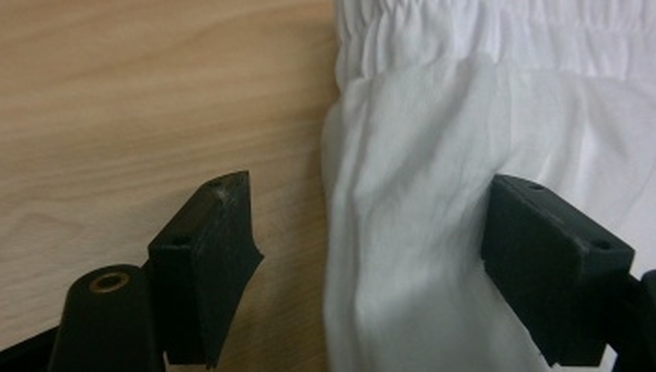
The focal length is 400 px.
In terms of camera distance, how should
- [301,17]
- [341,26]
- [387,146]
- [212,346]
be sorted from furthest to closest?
[301,17]
[341,26]
[387,146]
[212,346]

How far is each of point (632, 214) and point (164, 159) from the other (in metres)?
0.147

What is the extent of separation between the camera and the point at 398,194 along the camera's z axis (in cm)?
9.3

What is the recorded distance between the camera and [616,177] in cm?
12.9

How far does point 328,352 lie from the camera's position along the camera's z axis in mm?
93

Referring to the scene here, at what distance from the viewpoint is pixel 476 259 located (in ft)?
0.311

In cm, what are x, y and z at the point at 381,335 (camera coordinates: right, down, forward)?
(1.1, 3.1, 8.2)

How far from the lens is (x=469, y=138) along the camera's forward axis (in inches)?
3.85

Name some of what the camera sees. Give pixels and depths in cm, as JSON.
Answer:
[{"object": "white garment", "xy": [513, 153], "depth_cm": 11.0}, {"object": "waistband", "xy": [534, 23], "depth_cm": 13.9}]

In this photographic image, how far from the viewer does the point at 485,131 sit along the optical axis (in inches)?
3.95

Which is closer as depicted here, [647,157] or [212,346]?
[212,346]

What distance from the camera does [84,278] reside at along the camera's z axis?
0.216ft

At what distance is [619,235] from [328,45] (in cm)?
11.8

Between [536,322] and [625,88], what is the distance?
0.124 m

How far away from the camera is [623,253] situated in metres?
0.064

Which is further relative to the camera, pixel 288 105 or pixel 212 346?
pixel 288 105

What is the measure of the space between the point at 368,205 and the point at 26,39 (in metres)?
0.124

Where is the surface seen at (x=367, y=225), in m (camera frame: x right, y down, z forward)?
(0.009, 0.009, 0.090)
